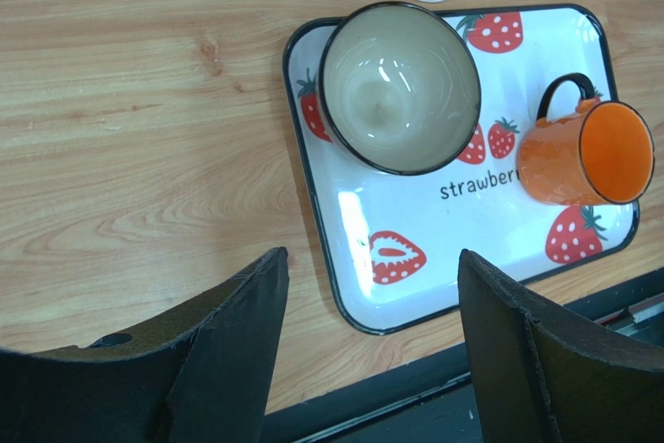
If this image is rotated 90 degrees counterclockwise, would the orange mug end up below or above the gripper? Above.
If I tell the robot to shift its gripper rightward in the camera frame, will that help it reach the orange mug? Yes.
